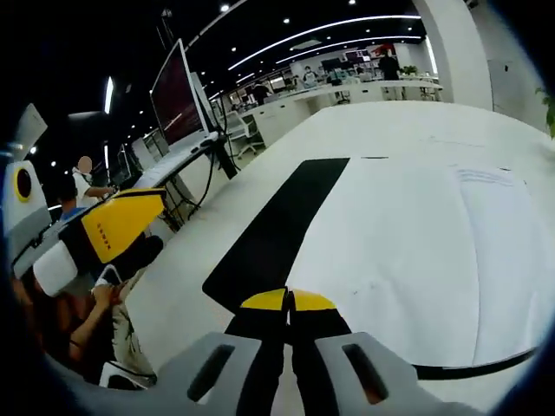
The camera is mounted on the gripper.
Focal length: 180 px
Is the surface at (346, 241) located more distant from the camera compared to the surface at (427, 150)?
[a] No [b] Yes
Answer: [a]
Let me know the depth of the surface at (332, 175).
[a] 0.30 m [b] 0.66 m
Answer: [a]
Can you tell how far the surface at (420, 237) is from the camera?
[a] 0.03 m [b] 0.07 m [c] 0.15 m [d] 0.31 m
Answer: [c]
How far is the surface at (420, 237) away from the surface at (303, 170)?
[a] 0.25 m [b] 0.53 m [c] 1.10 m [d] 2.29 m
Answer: [a]
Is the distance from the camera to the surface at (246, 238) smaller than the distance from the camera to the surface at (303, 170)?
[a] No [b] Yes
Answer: [b]
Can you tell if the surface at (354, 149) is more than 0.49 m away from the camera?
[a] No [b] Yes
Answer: [a]
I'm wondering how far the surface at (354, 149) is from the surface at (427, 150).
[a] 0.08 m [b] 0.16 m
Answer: [b]
